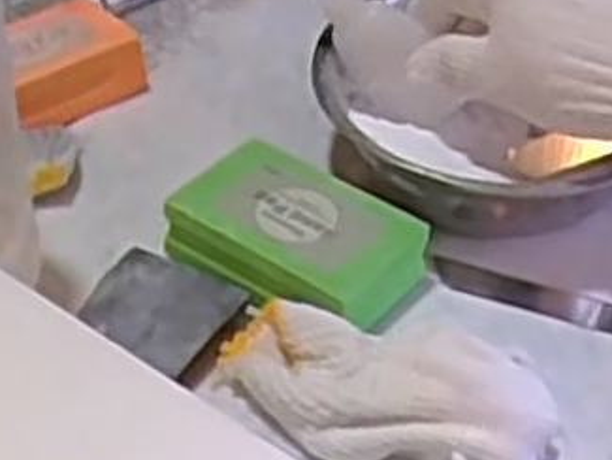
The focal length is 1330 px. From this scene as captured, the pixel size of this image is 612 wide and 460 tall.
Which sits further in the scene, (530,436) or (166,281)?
(166,281)

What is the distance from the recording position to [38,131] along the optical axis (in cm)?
60.3

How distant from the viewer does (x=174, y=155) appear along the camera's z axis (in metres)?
0.616

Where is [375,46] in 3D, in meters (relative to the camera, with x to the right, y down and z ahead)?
(0.030, -0.080, 0.587)

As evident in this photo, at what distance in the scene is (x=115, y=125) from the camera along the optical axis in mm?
629

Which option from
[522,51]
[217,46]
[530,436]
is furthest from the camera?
[217,46]

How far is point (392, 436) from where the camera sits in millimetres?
456

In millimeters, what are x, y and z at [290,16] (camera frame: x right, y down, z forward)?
(-8, -112, 708)

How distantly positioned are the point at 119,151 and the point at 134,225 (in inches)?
2.11

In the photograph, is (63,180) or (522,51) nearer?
(522,51)

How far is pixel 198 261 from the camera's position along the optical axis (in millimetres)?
542

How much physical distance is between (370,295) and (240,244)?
0.058m

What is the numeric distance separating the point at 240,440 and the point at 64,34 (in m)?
0.305

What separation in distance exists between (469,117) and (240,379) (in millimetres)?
177

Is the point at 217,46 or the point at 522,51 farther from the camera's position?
the point at 217,46

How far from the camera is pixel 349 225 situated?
20.86 inches

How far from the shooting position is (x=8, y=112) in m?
0.487

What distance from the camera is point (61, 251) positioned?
556 mm

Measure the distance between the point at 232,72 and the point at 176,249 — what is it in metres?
0.151

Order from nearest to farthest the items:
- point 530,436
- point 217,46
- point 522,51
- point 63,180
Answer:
point 530,436 < point 522,51 < point 63,180 < point 217,46

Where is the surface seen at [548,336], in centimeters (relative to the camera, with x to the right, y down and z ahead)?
(9.7, 4.3, 53.1)

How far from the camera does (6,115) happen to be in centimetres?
48.7

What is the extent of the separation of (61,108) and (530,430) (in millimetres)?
287
